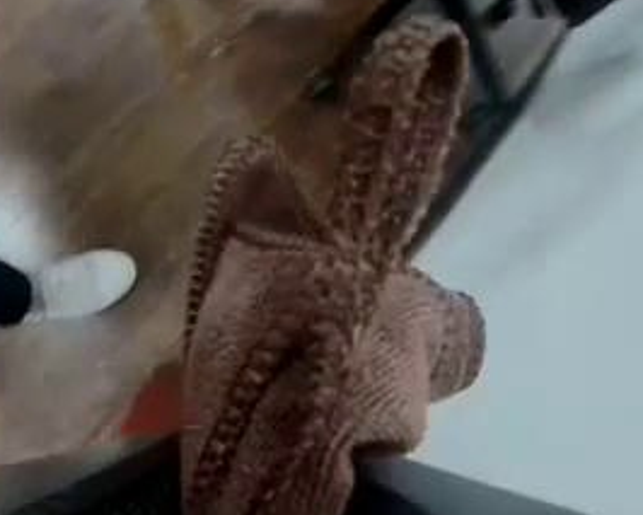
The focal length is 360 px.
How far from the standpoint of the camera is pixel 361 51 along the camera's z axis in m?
0.634

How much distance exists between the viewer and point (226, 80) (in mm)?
631

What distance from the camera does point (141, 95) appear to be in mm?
585

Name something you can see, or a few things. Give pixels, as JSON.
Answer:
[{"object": "brownish knit cloth", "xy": [313, 330]}]

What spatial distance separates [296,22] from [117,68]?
0.363 metres

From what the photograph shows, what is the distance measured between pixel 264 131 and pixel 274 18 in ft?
0.804

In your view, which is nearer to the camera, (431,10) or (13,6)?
(13,6)

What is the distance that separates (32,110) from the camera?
0.522 meters

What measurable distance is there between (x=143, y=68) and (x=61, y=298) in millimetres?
453

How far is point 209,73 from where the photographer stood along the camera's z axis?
621mm

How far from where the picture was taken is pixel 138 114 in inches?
23.02

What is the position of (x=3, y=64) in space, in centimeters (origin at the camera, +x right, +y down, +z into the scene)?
(-60.1, -39.7, 49.7)

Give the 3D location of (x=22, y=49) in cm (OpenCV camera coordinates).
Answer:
(-56.1, -42.4, 50.8)

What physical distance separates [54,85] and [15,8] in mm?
225

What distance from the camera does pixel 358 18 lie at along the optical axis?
704 mm

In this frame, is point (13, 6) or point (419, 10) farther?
point (419, 10)

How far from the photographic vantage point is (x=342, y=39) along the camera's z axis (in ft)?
2.270
